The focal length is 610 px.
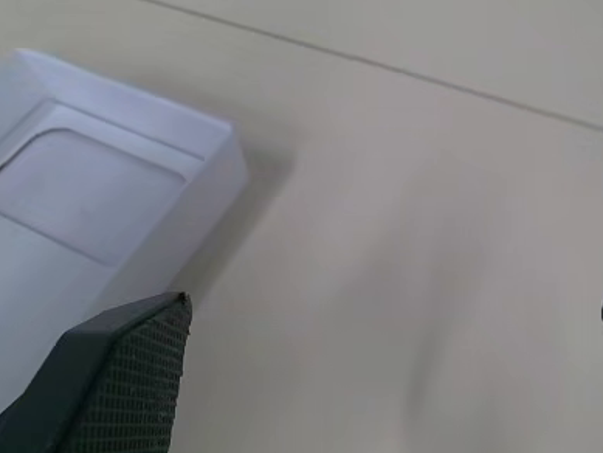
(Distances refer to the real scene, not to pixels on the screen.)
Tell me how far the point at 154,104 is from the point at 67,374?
174 millimetres

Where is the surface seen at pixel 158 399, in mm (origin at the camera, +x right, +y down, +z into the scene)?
(-19, 24, 84)

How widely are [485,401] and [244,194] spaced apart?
0.371 feet

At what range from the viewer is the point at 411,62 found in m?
0.261

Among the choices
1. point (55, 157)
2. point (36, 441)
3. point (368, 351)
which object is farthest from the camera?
point (55, 157)

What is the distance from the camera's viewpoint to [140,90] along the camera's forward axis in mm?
230

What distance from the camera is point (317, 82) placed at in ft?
0.854

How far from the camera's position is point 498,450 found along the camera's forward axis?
15.8cm

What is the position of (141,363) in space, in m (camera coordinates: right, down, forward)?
(-0.020, 0.018, 0.078)

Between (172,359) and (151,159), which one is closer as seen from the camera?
(172,359)

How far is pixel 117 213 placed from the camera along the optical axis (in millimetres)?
234

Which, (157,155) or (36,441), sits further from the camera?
(157,155)

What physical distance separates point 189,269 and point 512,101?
5.54 inches

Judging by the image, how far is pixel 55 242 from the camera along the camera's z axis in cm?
23.1

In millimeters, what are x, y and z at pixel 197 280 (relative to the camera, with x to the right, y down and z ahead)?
(-35, 18, 207)

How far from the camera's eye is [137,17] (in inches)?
12.05

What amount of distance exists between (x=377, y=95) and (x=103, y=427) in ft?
0.677

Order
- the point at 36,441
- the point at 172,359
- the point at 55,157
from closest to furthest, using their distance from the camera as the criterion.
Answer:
the point at 36,441 → the point at 172,359 → the point at 55,157

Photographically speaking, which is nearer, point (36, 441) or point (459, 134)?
point (36, 441)

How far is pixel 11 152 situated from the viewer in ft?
0.842

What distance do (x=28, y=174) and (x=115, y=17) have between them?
4.03 inches

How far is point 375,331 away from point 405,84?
0.373ft

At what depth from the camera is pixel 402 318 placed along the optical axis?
0.188 m
